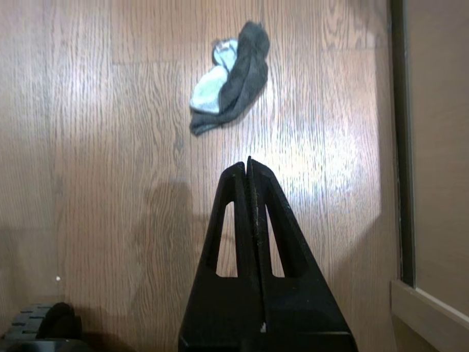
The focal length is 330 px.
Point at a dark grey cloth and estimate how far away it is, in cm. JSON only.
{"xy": [242, 88], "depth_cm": 54.6}
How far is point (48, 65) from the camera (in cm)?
62.0
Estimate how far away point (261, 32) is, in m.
0.590
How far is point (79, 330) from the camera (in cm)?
60.2
